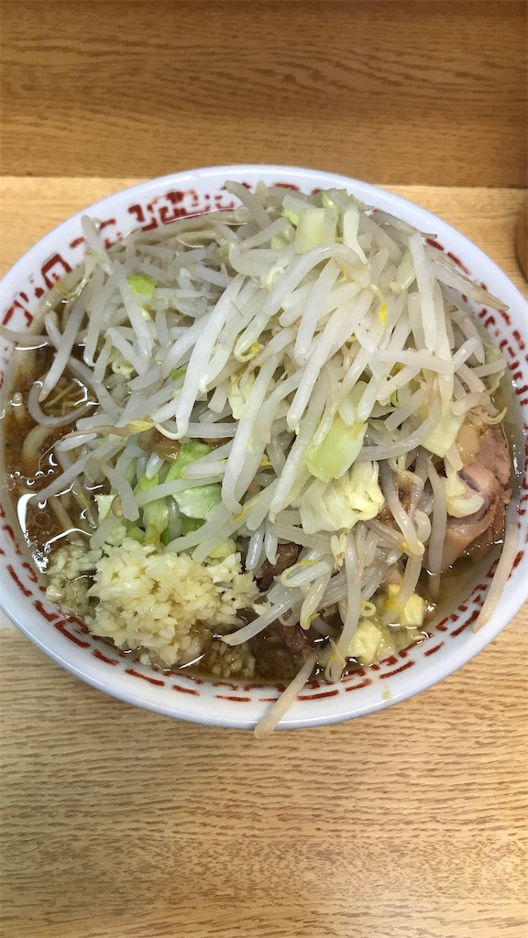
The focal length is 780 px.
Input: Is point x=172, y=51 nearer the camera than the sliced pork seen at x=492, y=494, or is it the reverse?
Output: sliced pork seen at x=492, y=494
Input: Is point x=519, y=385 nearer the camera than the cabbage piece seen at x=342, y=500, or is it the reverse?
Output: cabbage piece seen at x=342, y=500
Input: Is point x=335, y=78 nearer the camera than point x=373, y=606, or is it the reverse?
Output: point x=373, y=606
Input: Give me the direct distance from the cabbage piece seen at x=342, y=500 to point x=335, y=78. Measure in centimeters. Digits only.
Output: 29.1
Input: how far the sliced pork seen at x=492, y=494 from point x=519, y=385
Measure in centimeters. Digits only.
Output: 5.7
